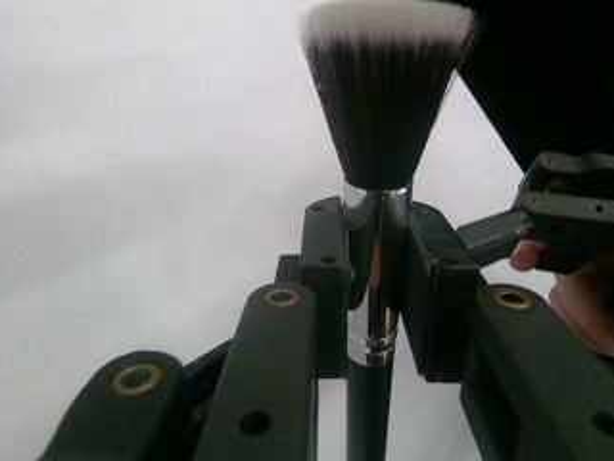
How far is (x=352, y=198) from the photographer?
87mm

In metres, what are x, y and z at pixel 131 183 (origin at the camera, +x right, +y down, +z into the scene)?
(-0.074, -0.020, 0.181)

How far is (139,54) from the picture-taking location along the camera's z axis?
208 mm

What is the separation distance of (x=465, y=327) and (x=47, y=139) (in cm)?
16.8

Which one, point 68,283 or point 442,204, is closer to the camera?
point 68,283

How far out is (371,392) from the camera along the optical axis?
3.79 inches

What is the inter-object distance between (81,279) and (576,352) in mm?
155

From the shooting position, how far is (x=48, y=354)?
14.1 cm

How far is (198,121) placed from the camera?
0.214 metres

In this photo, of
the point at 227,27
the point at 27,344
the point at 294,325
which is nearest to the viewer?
the point at 294,325

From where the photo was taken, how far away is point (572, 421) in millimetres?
45

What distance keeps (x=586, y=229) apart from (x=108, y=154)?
191 mm

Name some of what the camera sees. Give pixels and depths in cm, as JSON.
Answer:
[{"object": "brush", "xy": [378, 193], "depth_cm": 8.3}]

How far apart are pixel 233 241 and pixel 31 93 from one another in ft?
0.328

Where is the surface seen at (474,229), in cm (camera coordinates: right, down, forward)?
(6.0, 0.0, 14.6)

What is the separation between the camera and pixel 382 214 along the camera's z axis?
0.085 m

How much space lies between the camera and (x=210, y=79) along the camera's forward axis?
23.0 cm

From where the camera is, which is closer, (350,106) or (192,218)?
(350,106)
